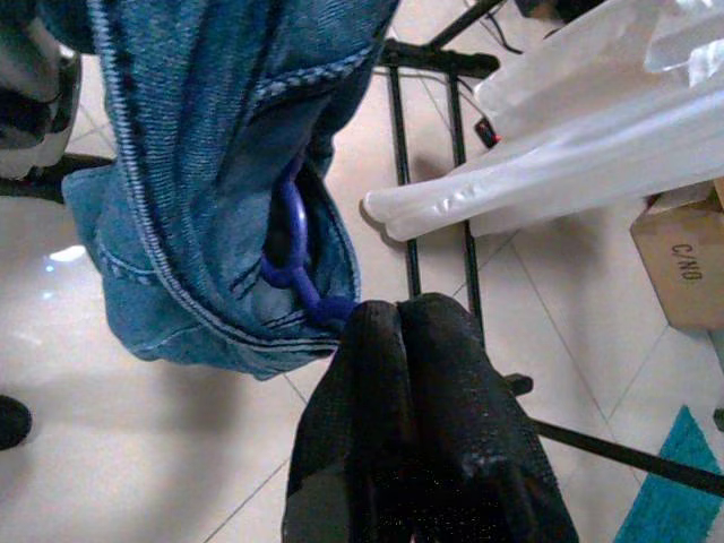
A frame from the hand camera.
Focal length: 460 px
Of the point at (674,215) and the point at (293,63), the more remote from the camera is the point at (674,215).
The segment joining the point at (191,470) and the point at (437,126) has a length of 71.4 cm.
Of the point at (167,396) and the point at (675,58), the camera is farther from the point at (167,396).
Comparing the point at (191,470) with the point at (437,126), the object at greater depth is the point at (437,126).
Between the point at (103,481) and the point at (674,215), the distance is 123.9 cm.
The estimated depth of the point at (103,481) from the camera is 58.0 cm.
